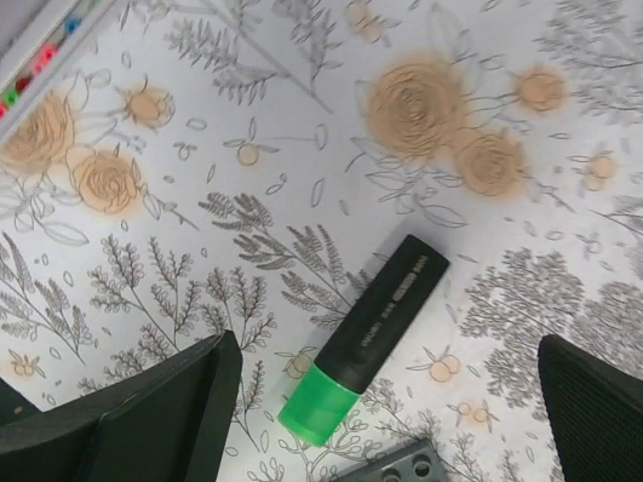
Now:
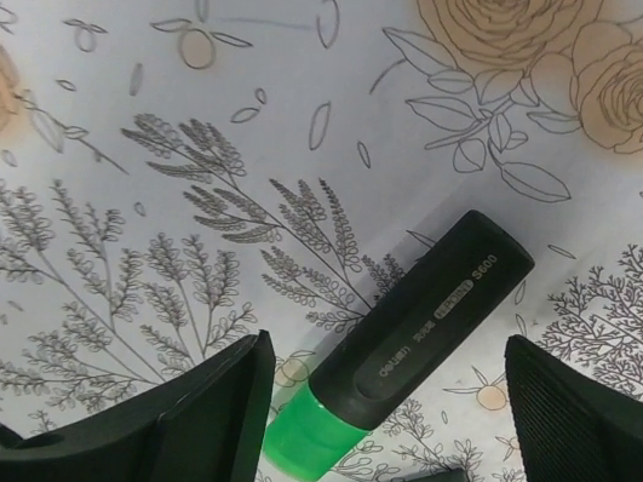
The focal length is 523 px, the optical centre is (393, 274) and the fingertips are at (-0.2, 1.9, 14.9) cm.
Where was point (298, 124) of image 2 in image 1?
[305, 192]
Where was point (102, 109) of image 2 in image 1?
[188, 191]
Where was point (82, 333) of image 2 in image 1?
[151, 349]
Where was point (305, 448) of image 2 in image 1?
[314, 414]
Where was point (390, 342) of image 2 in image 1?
[368, 321]
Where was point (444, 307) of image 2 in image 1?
[398, 292]
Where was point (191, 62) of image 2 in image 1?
[244, 162]
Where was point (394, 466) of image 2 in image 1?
[377, 442]
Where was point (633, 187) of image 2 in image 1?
[500, 214]
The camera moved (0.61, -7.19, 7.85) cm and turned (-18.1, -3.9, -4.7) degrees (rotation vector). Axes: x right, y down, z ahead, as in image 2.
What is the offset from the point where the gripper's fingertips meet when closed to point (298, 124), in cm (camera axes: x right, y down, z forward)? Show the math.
In image 1: (305, 192)
Lens distortion: small
Without the rotation = (305, 192) rotated by (18.1, 3.9, 4.7) degrees = (349, 3)
Disparity in y = 3 − 124 = -121 px
Pixels from centre = 3 − 274 = -271 px
Depth = (focal length × move down − pixels from centre × move ahead) / disparity = (523 × (-7.19) − (-271) × 7.85) / (-121) = (-3760.37 − (-2127.35)) / (-121) = -1633.02 / (-121) = 13.5 cm
Right of the camera = (x − centre x) × depth / focal length = (298 − 393) × 13.5 / 523 = -2.5 cm
Down from the camera = (y − centre y) × depth / focal length = (124 − 274) × 13.5 / 523 = -3.9 cm
From the fingertips = (right, down, depth) − fingertips = (-2.5, -3.9, 13.5) − (-0.2, 1.9, 14.9) = (-2.3, -5.8, -1.4) cm
Between the fingers? no
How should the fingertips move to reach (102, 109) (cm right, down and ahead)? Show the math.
In image 1: (188, 191)
Lens distortion: small
Without the rotation = (188, 191) rotated by (18.1, 3.9, 4.7) degrees = (223, -7)
Disparity in x = 223 − 102 = 121 px
Pixels from centre = 223 − 393 = -170 px
Depth = (focal length × move right − pixels from centre × move ahead) / disparity = (523 × 0.61 − (-170) × 7.85) / 121 = (319.03 − (-1334.5)) / 121 = 1653.53 / 121 = 13.7 cm
Right of the camera = (x − centre x) × depth / focal length = (102 − 393) × 13.7 / 523 = -7.6 cm
Down from the camera = (y − centre y) × depth / focal length = (109 − 274) × 13.7 / 523 = -4.3 cm
From the fingertips = (right, down, depth) − fingertips = (-7.6, -4.3, 13.7) − (-0.2, 1.9, 14.9) = (-7.4, -6.2, -1.2) cm
Between the fingers? no
